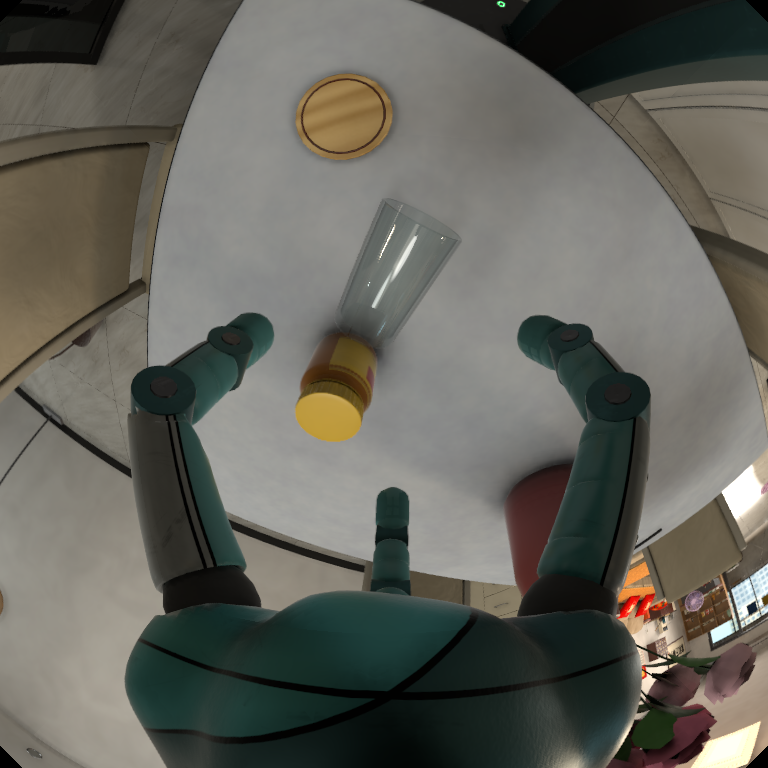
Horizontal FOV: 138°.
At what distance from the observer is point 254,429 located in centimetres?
42.3

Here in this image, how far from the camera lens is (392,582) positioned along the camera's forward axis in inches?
4.97

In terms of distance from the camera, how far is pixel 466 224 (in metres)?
0.245

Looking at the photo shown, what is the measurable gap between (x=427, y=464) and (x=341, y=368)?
0.233m

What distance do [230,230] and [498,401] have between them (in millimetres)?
345

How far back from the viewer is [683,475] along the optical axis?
445 millimetres

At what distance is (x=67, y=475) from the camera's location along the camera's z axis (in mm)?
1665

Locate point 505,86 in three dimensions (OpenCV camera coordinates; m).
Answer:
(0.098, -0.241, 0.163)

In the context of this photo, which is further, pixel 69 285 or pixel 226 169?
pixel 69 285

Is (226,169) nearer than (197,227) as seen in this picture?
Yes

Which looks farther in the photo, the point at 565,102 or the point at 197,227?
the point at 197,227

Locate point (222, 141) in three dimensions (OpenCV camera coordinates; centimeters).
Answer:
(-14.6, -22.0, 20.3)

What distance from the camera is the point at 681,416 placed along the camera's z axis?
1.151 ft

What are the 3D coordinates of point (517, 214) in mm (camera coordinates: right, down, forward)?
(116, -147, 233)

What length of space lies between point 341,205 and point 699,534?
4.706 ft

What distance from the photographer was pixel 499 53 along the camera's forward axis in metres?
0.144

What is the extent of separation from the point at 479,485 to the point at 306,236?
41.7cm

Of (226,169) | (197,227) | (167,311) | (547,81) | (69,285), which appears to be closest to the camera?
(547,81)

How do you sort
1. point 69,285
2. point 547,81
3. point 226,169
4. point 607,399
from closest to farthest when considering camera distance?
point 607,399, point 547,81, point 226,169, point 69,285

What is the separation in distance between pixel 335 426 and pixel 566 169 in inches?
12.07

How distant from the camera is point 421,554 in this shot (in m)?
0.641

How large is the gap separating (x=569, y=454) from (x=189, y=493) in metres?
0.484

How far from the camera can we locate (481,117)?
0.606 ft
